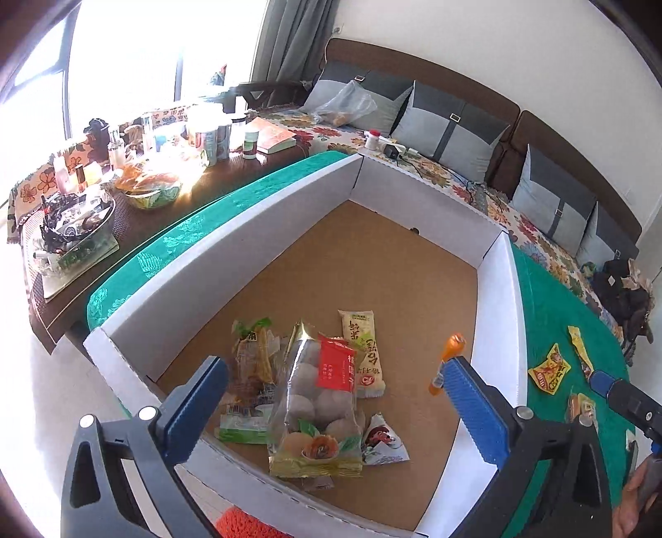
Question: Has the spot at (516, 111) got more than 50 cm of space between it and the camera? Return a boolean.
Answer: true

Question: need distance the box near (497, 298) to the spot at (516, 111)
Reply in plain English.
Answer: My estimate is 144.8 cm.

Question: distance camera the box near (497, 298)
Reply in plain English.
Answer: Close to 30.4 cm.

